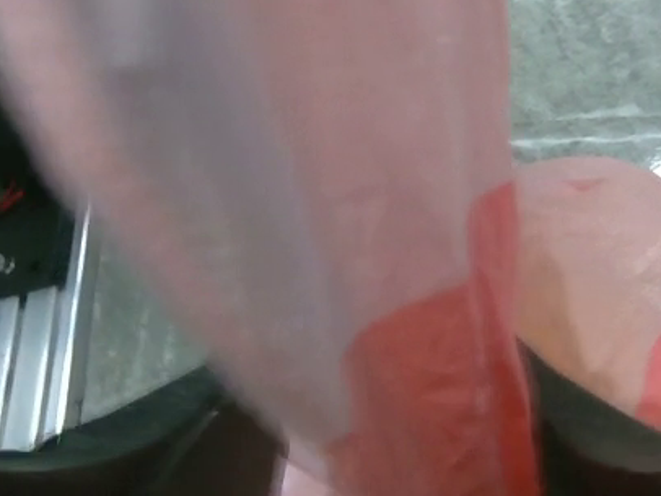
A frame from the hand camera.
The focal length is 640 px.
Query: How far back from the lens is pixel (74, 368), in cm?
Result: about 35.7 centimeters
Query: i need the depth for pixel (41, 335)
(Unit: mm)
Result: about 377 millimeters
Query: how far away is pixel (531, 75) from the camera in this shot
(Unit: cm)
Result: about 28.5 centimeters
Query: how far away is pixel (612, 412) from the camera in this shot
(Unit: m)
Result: about 0.086 meters
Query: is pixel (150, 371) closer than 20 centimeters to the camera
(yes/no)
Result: no
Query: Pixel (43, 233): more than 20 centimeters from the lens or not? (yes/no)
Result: yes
